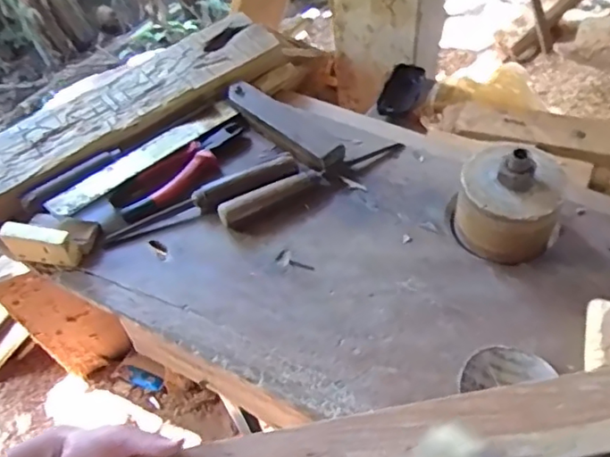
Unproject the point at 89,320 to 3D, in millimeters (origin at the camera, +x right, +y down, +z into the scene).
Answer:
(-476, 204, 1300)

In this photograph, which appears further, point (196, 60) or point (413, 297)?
point (196, 60)

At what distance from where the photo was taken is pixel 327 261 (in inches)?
24.94

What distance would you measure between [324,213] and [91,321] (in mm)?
834

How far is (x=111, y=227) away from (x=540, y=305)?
48.2 centimetres

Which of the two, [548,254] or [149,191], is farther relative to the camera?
[149,191]

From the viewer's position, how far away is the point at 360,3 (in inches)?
36.58

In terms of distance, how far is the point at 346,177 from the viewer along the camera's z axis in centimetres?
70.0

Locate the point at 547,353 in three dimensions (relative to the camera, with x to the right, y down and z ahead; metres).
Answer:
(0.228, 0.117, 0.549)

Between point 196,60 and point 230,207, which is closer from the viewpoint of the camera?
point 230,207

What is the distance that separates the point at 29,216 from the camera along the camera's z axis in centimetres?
70.3

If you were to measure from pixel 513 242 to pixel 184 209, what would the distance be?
0.368 m

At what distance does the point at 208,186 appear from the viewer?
0.689 m

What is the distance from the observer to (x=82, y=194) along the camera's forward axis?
0.693 metres

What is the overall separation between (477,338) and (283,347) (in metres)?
0.188

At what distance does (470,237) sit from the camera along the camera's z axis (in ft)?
2.003

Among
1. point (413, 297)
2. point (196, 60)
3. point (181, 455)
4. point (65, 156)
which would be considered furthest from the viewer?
point (196, 60)

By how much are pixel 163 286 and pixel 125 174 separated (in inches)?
6.39

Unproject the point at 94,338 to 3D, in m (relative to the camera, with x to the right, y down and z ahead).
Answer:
(-0.491, 0.257, 1.371)

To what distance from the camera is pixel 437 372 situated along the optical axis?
0.544 metres

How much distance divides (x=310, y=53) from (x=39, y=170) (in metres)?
0.475

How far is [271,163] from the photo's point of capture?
0.695 m

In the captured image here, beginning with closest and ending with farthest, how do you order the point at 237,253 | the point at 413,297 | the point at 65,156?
the point at 413,297 → the point at 237,253 → the point at 65,156
